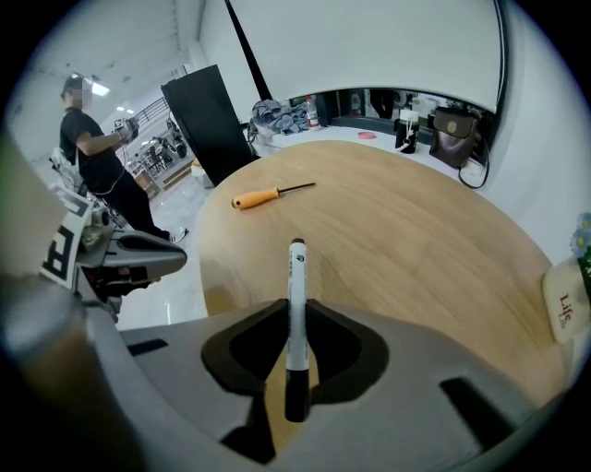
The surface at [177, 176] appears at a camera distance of 249 centimeters.
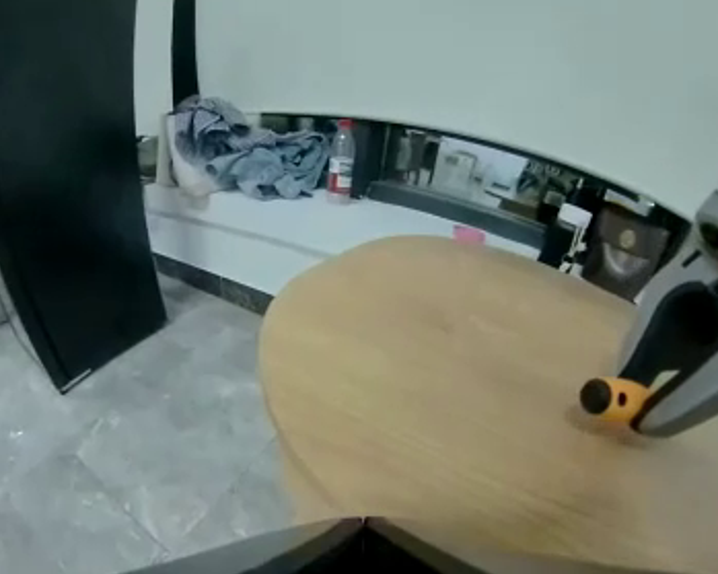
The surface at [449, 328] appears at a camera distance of 25 centimeters.
